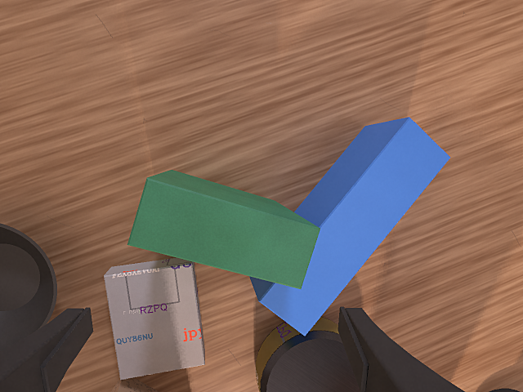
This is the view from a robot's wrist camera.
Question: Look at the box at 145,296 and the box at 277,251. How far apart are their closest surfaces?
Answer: 2.8cm.

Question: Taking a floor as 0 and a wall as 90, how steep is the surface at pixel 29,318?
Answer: 51 deg.

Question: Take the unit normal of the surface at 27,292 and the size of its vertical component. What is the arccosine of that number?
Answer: 0 deg.

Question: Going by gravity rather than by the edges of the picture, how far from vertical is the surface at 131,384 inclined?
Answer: 0 deg.

